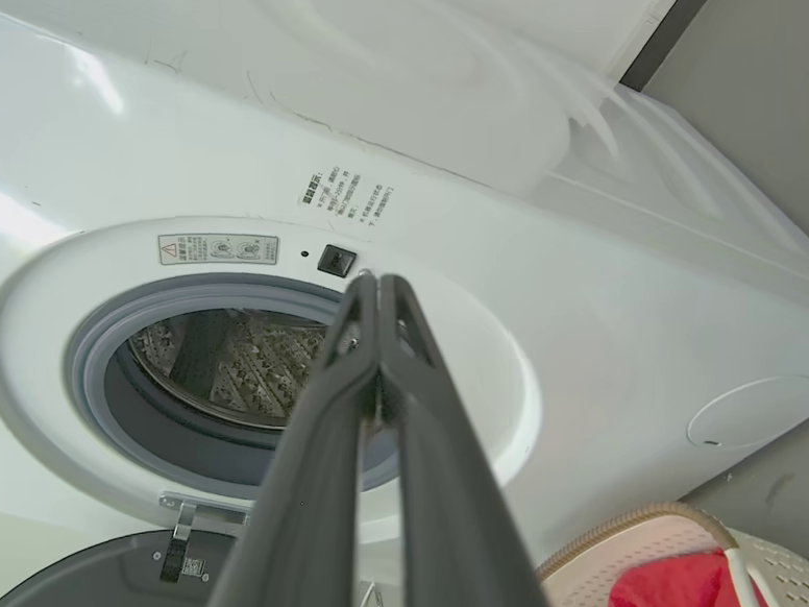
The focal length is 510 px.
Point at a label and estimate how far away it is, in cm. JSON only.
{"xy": [188, 247], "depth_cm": 34.6}
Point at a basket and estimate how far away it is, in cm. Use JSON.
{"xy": [660, 531], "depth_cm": 44.4}
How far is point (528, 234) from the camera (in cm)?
31.2
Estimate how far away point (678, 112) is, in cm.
77.0
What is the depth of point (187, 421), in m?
0.582
